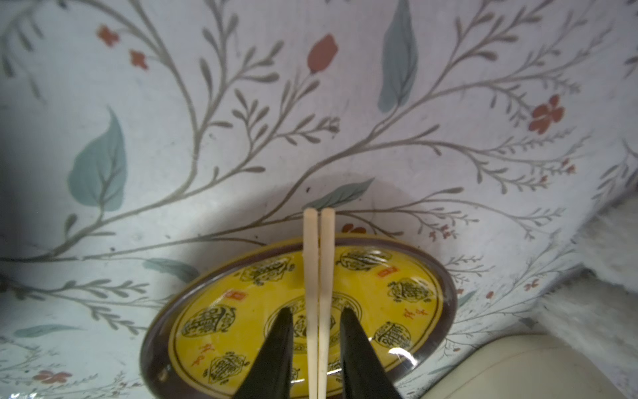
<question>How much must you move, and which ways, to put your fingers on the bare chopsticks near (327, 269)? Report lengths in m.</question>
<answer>Approximately 0.004 metres right, 0.026 metres up and 0.002 metres forward.</answer>
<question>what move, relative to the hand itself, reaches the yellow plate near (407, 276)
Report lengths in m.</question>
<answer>0.045 metres right, 0.004 metres up and 0.021 metres forward, gripper frame.</answer>
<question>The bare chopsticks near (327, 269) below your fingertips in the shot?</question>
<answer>No.</answer>
